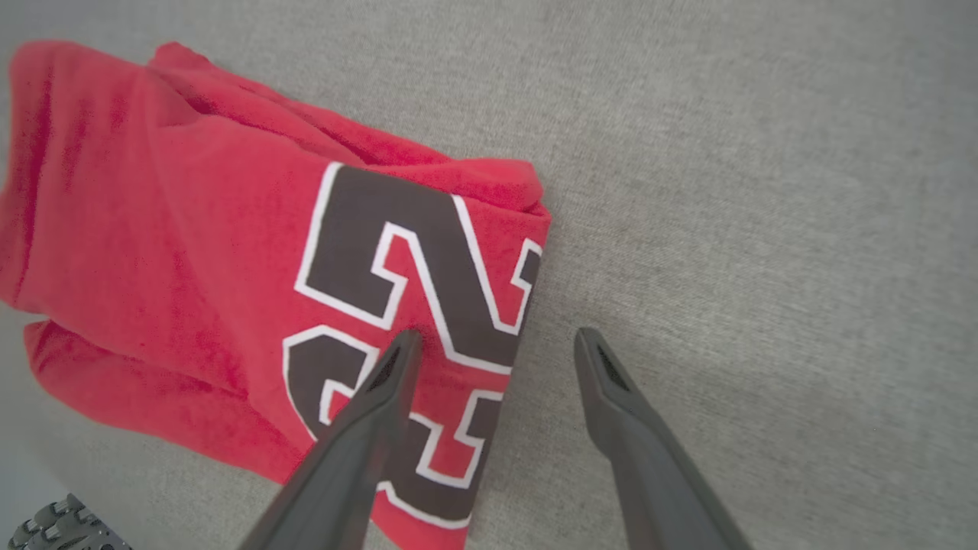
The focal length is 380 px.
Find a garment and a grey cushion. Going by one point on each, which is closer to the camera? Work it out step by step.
Garment: at (239, 234), depth: about 10.8 cm
Grey cushion: at (745, 132), depth: about 13.9 cm
Compare the depths: 10.8 < 13.9
Closer: garment
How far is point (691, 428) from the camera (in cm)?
12.4
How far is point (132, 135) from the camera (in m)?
0.12
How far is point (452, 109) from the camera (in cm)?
16.3
